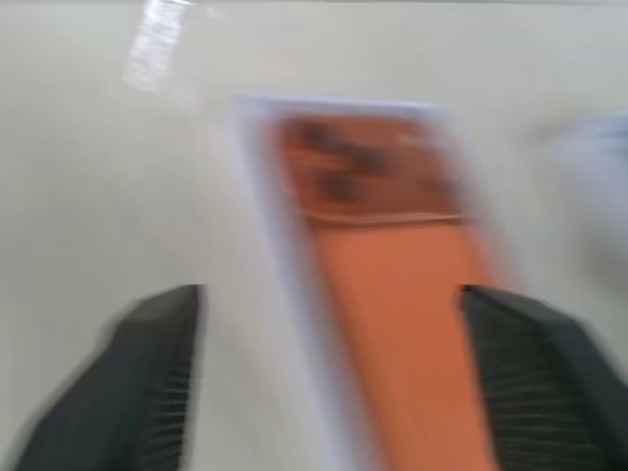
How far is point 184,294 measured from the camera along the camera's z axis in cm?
9.3

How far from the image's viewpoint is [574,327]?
7.8cm

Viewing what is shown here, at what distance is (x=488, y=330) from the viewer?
0.093 metres

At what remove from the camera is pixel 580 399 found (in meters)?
0.066

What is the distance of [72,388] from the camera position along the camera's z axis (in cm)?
6.6

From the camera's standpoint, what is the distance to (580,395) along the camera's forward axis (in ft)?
0.217

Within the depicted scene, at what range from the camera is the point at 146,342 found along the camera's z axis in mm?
72

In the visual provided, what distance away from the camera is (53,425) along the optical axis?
6.3 centimetres

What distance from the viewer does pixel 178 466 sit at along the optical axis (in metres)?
0.076
